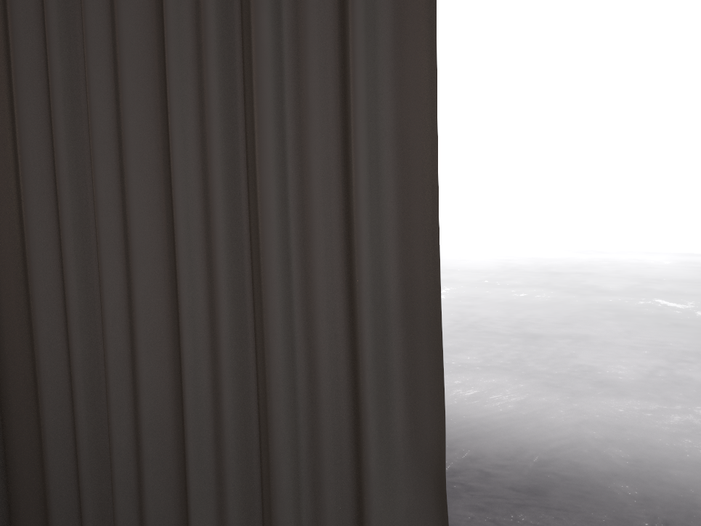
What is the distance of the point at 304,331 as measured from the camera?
71 centimetres

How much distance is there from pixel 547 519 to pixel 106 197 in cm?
162

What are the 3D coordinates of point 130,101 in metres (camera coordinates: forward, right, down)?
(0.73, -0.25, -0.19)

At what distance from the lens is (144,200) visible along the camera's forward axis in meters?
0.76

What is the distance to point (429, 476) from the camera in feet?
2.24

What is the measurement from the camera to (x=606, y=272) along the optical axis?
224 inches

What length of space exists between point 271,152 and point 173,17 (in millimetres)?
193

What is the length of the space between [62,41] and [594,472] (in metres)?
2.02

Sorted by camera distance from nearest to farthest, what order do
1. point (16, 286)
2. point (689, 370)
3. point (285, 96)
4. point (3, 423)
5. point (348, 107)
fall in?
point (348, 107) → point (285, 96) → point (16, 286) → point (3, 423) → point (689, 370)

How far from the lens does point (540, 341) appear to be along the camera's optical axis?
363 centimetres

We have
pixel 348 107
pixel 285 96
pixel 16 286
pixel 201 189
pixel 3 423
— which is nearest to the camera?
pixel 348 107

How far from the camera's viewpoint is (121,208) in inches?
30.1

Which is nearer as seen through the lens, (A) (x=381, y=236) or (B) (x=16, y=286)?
(A) (x=381, y=236)

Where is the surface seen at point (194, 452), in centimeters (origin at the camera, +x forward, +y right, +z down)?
(77, -18, 22)

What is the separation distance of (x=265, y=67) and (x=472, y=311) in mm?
3832

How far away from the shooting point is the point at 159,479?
81cm

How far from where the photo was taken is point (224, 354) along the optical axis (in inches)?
29.5

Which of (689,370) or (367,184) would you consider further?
(689,370)

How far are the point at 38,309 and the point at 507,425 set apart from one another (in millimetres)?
2039

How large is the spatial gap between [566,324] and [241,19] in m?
3.65

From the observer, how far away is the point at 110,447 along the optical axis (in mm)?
807

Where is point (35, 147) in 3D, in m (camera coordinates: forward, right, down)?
(0.81, -0.40, -0.15)
